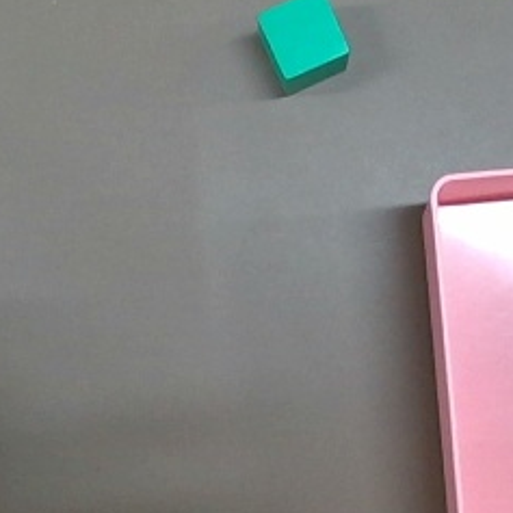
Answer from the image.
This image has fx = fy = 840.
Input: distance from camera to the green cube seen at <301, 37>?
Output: About 56 cm
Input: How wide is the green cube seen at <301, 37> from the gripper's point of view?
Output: About 5 cm
